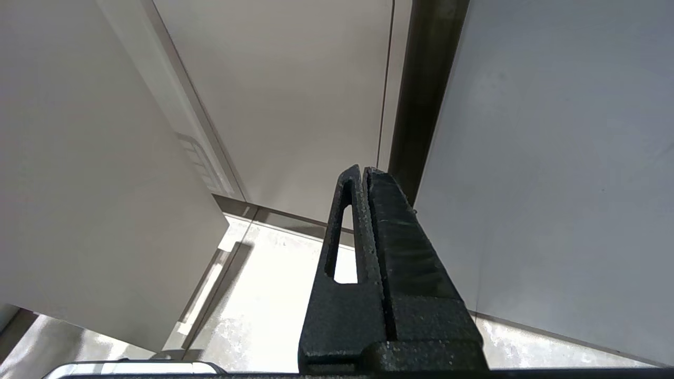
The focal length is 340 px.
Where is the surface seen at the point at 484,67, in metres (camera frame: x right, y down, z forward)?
(0.121, -0.102, 0.278)

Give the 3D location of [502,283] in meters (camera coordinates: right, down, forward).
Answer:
(0.267, 0.148, 0.543)

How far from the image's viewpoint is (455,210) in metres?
0.44

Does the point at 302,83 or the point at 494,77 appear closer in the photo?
the point at 494,77

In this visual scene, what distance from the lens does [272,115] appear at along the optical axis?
0.54 m

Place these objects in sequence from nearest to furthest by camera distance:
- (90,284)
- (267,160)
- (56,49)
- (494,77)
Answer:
1. (494,77)
2. (56,49)
3. (90,284)
4. (267,160)

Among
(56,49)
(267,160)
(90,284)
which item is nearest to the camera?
(56,49)

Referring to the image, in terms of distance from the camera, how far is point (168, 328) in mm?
665

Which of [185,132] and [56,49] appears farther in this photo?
[185,132]

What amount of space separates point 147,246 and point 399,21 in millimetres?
502

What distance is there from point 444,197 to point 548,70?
0.655ft

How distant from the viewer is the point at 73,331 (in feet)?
2.50

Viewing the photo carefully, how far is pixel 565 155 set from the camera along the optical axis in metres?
0.31

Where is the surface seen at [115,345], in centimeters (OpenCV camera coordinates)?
(-47.6, 33.1, 72.9)

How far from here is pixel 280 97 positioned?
502 millimetres

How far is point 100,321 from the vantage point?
0.50 m

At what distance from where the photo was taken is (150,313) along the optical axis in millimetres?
601

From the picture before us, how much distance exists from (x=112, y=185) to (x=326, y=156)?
315mm

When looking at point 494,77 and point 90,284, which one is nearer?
point 494,77

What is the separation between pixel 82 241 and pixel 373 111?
0.42m

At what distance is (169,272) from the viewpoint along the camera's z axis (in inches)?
24.60

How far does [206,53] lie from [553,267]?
1.855 feet

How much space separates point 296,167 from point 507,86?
41.7 cm
